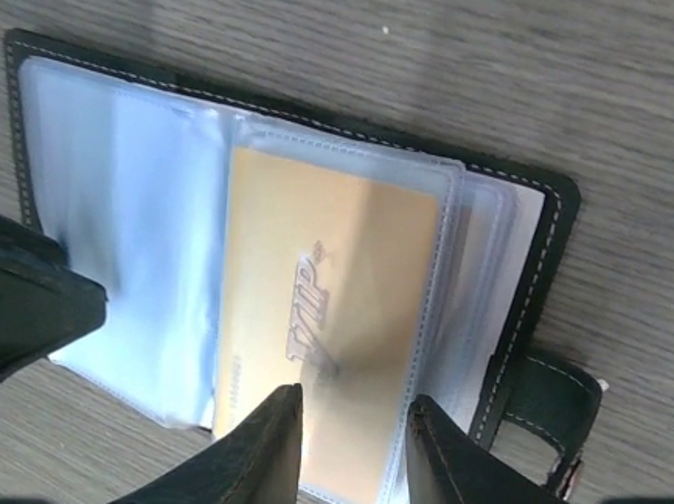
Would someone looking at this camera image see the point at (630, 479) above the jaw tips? no
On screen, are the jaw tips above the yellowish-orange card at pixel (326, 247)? no
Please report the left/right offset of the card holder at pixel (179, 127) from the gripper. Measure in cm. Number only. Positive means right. -4.3
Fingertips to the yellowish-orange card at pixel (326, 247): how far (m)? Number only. 0.039
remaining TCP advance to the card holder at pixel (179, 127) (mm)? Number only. 55
